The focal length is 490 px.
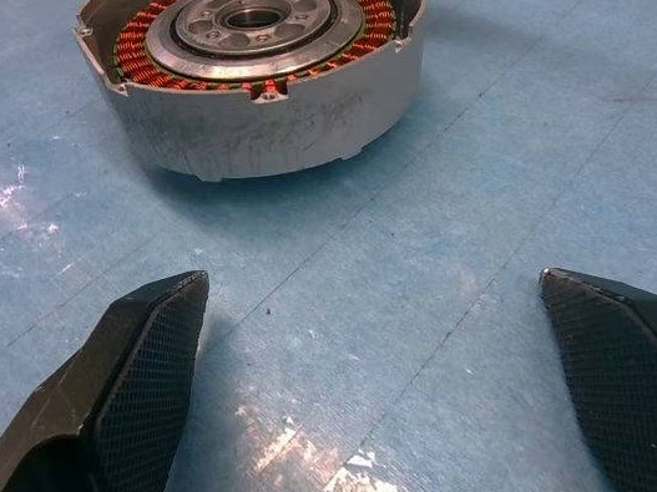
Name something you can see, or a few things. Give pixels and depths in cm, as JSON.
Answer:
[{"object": "housing", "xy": [253, 71], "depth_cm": 12.0}]

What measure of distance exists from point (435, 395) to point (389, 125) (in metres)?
0.069

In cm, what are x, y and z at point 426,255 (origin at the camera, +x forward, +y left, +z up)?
(11.9, -2.4, -0.2)

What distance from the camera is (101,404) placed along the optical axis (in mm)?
62

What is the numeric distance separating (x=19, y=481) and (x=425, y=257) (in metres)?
0.090

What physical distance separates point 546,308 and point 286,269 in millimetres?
58

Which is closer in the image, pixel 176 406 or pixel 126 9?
pixel 176 406

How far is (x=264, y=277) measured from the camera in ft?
0.388

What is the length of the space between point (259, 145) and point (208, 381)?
0.176ft

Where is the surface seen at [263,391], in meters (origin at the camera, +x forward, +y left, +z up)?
(0.101, 0.013, -0.030)

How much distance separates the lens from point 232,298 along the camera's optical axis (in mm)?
115

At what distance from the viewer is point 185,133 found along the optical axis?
11.2cm

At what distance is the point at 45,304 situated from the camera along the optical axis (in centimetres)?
11.7

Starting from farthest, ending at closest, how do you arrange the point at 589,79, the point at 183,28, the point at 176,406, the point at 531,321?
the point at 589,79 > the point at 183,28 > the point at 531,321 > the point at 176,406

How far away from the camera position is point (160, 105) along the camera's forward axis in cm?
10.7

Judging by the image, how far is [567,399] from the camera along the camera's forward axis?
0.314ft

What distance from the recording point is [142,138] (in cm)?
12.0

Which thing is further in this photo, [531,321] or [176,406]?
[531,321]
